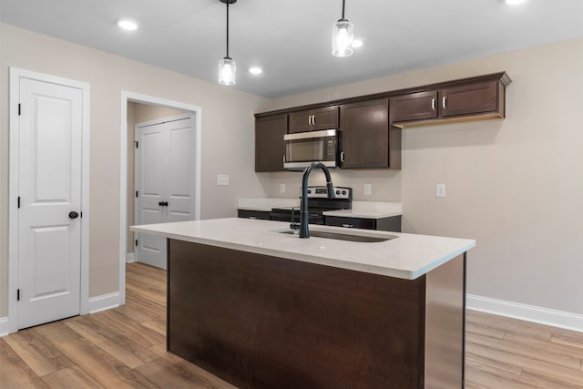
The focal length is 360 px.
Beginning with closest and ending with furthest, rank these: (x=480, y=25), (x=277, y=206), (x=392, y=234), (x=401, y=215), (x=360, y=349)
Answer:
(x=360, y=349) < (x=392, y=234) < (x=480, y=25) < (x=401, y=215) < (x=277, y=206)

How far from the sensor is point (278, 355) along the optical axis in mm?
1813

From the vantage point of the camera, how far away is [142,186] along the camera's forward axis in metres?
5.23

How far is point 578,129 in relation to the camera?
2898 mm

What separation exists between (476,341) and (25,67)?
4013 mm

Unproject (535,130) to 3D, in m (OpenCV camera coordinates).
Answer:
(2.08, -0.54, 3.08)

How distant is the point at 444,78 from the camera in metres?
3.57

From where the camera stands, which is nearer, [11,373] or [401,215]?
[11,373]

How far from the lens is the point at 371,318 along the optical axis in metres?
1.48

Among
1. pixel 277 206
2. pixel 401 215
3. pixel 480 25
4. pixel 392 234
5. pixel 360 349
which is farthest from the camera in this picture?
pixel 277 206

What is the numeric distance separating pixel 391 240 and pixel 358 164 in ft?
6.78

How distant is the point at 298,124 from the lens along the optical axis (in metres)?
4.35

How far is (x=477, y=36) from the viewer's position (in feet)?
9.48

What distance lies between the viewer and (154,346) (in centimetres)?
251

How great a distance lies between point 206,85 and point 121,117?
1.12m

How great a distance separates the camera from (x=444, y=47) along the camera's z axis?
10.2 ft

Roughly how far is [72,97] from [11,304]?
1.72m

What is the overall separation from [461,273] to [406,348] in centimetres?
60

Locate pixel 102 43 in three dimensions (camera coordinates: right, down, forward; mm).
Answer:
(-1619, -1295, 3092)

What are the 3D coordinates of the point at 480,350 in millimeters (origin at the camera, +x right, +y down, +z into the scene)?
(1315, 1084, 2512)

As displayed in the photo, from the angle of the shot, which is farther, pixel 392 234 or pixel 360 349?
pixel 392 234

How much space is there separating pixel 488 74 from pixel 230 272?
106 inches

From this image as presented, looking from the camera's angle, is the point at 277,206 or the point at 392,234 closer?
the point at 392,234
